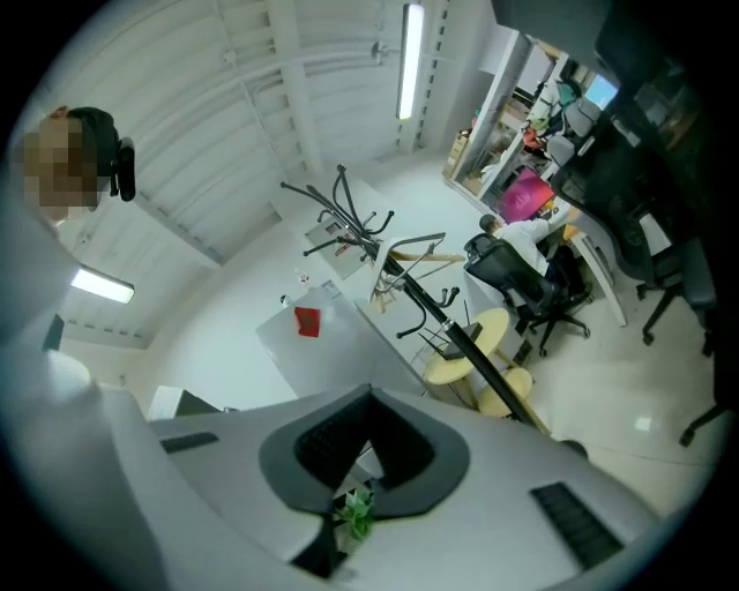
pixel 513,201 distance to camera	1340 millimetres
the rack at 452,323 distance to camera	489 millimetres
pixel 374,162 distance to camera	2121 millimetres
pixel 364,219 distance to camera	1528 millimetres
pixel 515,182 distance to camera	1190 millimetres
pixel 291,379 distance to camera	751 millimetres
